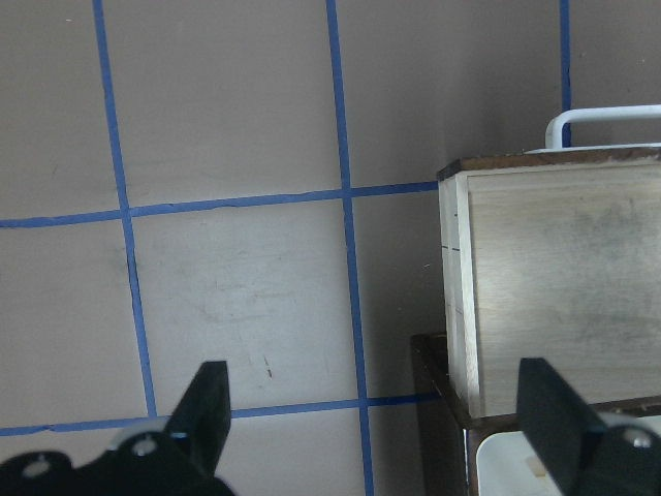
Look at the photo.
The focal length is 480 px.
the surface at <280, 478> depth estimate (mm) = 537
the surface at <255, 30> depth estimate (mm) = 503
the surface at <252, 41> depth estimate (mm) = 504
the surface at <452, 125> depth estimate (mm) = 513
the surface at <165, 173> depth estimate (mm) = 514
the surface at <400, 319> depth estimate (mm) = 527
